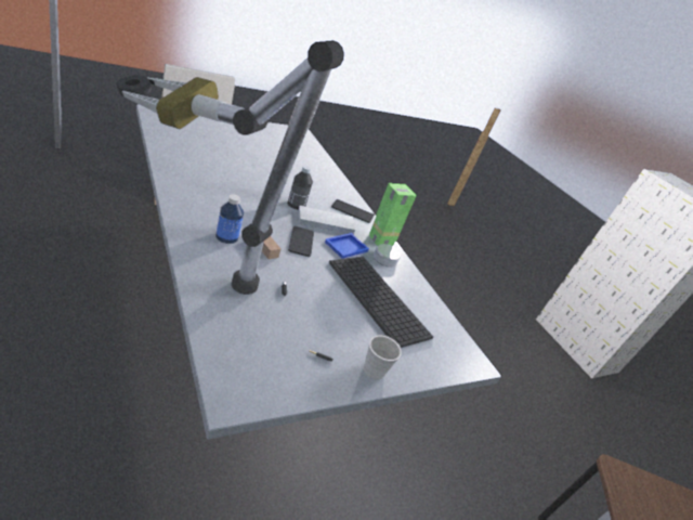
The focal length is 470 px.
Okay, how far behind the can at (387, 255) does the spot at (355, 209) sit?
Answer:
0.8 feet.
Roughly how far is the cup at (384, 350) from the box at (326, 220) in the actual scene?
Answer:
2.0 feet.
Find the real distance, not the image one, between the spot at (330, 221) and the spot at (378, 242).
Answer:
0.6 feet.
